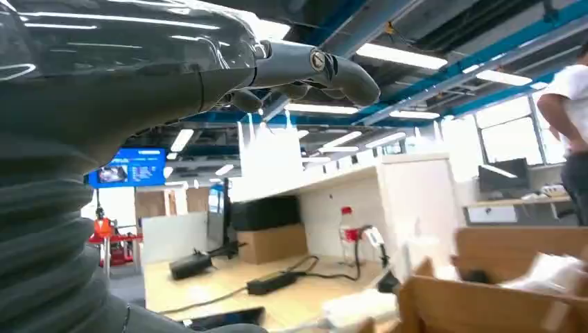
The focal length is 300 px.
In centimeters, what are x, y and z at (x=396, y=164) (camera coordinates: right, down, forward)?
(17.8, -1.4, 55.4)

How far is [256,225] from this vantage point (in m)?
1.063

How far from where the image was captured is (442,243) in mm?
562

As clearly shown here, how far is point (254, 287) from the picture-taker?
2.183ft

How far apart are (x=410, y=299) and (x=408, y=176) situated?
0.355 meters

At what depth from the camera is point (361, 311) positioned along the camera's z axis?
394 mm

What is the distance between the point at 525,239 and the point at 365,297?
264 millimetres

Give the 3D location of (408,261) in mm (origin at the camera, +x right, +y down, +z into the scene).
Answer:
(170, 142, 472)

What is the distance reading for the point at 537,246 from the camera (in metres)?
0.206

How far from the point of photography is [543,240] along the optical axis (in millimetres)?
203

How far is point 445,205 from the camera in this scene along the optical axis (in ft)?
1.930

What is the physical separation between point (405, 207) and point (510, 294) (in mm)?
369

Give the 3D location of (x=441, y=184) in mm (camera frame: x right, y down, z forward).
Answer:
(280, 25, 596)

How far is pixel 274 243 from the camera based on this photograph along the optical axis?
1.054 meters

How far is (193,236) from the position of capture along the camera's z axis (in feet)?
5.020
